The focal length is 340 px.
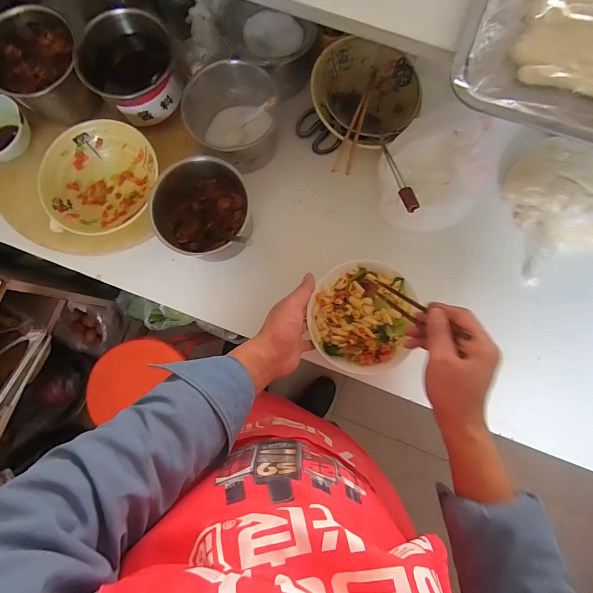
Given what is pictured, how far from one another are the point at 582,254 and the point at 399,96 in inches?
16.72

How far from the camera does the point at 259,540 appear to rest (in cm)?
22.5

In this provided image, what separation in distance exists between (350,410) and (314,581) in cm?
106.7

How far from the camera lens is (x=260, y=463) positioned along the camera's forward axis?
343mm

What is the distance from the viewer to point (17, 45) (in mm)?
560

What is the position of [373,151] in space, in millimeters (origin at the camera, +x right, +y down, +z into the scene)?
(127, -240, 568)

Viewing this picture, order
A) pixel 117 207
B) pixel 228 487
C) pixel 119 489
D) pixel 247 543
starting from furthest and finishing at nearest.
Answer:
pixel 117 207 → pixel 228 487 → pixel 119 489 → pixel 247 543

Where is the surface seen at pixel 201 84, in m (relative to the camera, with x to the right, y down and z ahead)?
(-0.151, -0.339, 0.552)

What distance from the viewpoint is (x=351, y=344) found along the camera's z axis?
0.520m

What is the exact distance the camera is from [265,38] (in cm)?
57.4

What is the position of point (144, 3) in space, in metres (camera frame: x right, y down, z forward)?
(-0.271, -0.525, 0.617)

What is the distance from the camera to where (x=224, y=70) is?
55.9 cm

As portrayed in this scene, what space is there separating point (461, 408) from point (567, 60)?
1.251 ft

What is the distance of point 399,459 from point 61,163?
4.111 feet

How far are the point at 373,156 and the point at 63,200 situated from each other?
51.4 cm

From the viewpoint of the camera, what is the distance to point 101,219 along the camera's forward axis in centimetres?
57.5

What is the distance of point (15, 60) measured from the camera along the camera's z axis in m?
0.553

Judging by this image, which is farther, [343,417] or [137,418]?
[343,417]

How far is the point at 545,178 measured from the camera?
543 millimetres

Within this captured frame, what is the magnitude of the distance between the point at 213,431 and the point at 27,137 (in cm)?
59.7

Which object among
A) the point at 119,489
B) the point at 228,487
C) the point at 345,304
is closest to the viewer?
the point at 119,489

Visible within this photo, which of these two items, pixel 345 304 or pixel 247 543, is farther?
pixel 345 304

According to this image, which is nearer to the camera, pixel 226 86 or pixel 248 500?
pixel 248 500
